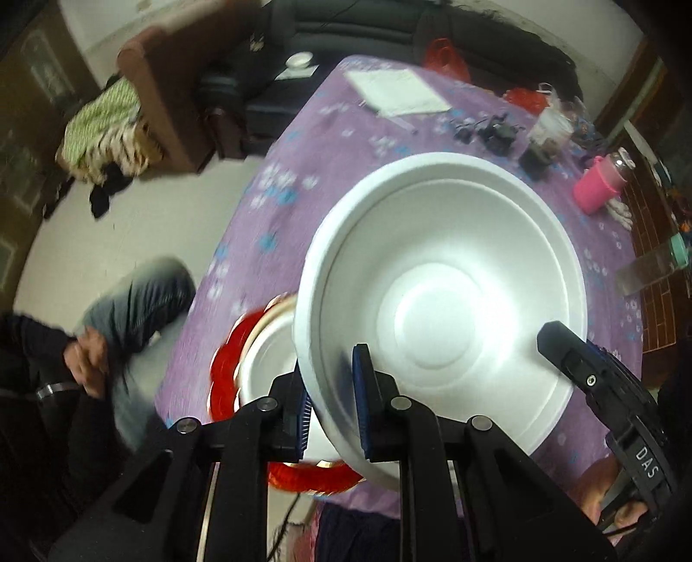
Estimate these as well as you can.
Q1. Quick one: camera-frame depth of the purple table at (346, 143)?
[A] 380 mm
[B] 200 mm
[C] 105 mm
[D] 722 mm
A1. A

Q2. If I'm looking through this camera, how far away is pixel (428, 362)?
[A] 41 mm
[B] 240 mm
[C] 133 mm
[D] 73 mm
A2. C

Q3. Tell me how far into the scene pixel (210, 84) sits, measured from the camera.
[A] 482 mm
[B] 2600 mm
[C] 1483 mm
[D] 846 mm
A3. D

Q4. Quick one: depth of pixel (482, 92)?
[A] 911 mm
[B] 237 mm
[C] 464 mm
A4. C

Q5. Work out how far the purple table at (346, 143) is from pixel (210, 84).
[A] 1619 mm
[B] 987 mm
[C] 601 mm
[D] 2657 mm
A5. B

